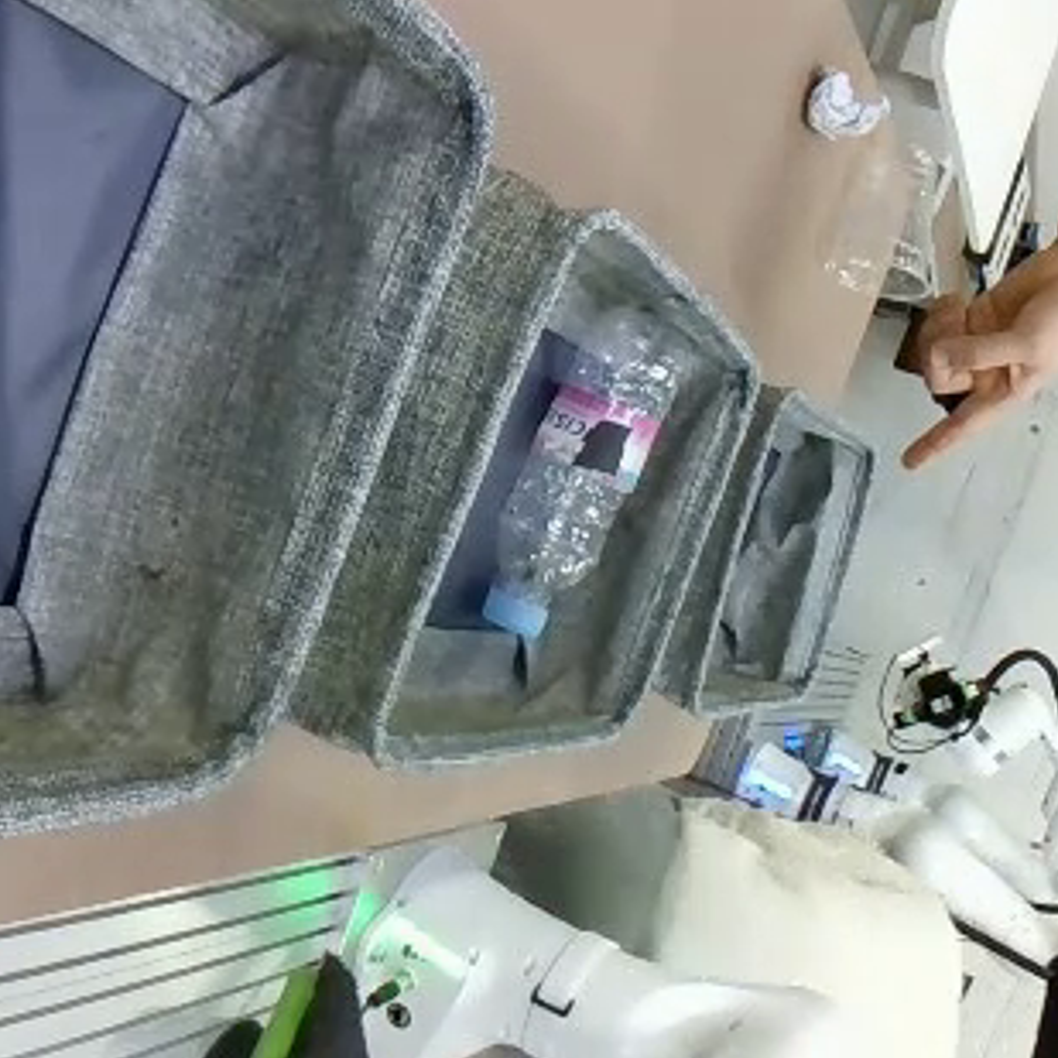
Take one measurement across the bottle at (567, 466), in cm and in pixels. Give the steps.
Real size ≈ 4.9 cm
Edge pixels: (536, 451), (625, 495)
Size in pixels = √((625 - 536)² + (495 - 451)²) = 99 px
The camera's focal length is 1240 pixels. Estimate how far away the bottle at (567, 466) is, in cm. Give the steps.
Depth = focal length × real size / size in pixels = 1240 × 4.9 / 99 = 61.4 cm
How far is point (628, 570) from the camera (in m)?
0.681
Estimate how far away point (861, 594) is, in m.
3.746
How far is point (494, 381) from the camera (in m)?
0.406
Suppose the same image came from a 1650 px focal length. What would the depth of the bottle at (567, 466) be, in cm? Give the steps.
Depth = focal length × real size / size in pixels = 1650 × 4.9 / 99 = 81.7 cm
